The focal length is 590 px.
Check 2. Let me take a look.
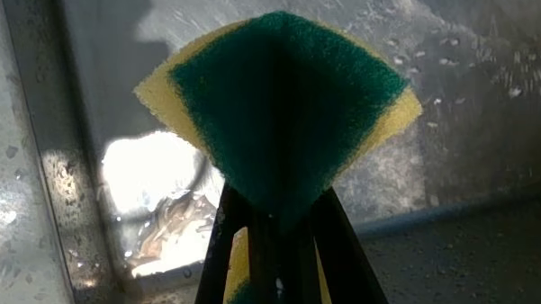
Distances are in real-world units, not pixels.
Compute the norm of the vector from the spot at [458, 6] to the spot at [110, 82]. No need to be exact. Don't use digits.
twenty-eight centimetres
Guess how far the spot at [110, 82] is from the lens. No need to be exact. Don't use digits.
forty-one centimetres
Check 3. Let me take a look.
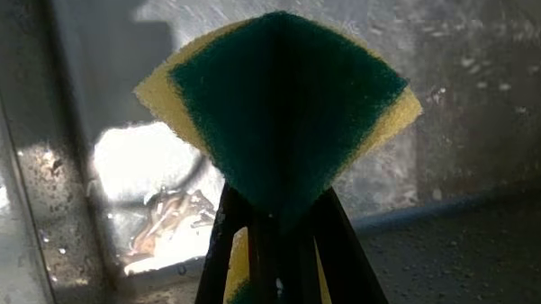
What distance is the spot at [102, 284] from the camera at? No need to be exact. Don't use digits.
thirty-six centimetres
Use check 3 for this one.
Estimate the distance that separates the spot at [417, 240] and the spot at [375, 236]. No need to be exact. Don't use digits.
three centimetres
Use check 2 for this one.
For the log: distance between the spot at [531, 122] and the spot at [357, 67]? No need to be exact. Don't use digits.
forty-seven centimetres
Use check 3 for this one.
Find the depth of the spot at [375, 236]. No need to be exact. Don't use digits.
forty-four centimetres
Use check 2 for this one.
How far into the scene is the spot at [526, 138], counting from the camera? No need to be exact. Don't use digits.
fifty-one centimetres
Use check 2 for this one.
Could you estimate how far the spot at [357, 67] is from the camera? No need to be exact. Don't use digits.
ten centimetres
